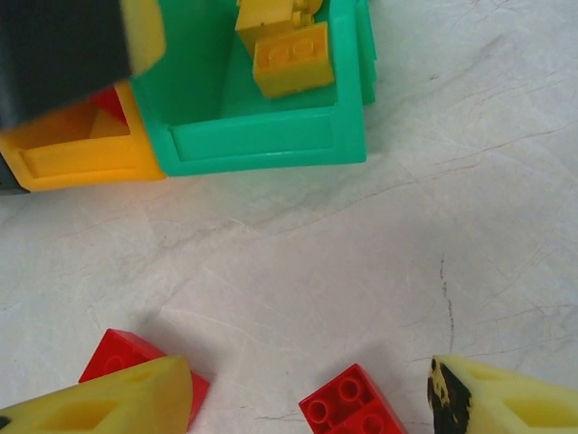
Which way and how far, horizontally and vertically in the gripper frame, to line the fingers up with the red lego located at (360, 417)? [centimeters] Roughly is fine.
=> right by 2 cm, down by 6 cm
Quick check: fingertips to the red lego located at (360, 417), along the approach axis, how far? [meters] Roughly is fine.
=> 0.04 m
